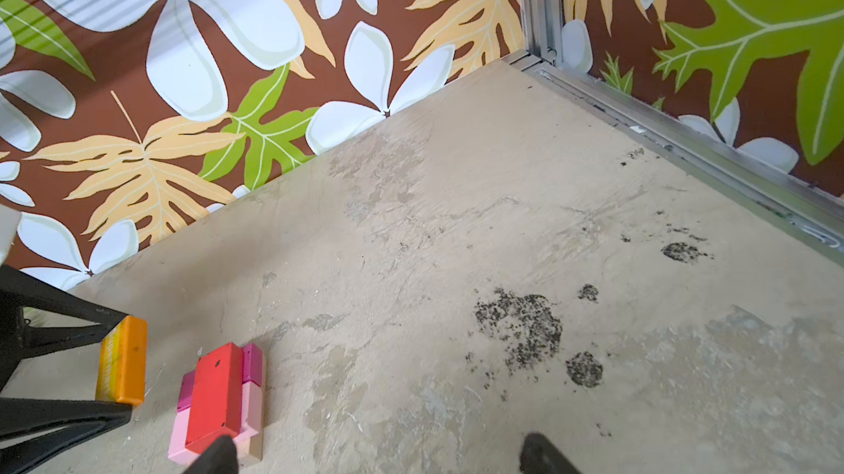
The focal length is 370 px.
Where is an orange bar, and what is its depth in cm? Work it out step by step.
Location: (122, 361)
Edge pixels: (119, 401), (129, 316)
Size in the image = sqrt((129 - 119)**2 + (401 - 316)**2) = 86 px
True size ~ 5.2 cm
Depth = focal length * true size / size in the image = 370 * 5.2 / 86 = 22.4 cm
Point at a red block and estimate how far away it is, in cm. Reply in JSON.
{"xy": [218, 373], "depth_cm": 25.1}
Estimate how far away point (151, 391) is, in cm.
33.1
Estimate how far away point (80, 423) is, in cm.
19.9
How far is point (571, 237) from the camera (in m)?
0.266
